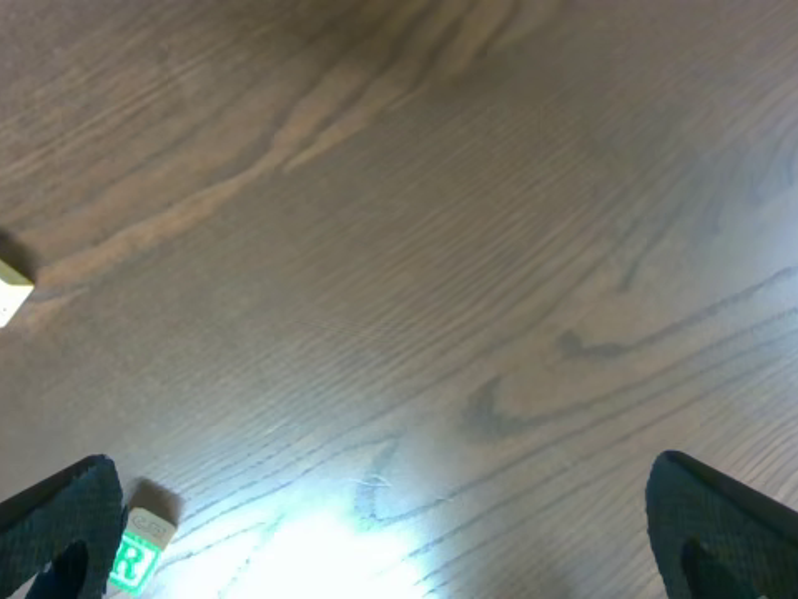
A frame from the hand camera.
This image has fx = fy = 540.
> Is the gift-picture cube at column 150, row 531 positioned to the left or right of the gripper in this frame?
Left.
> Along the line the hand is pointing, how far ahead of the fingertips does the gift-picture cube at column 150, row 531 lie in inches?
6.0 inches.
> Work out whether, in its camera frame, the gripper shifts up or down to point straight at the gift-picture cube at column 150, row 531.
Down.
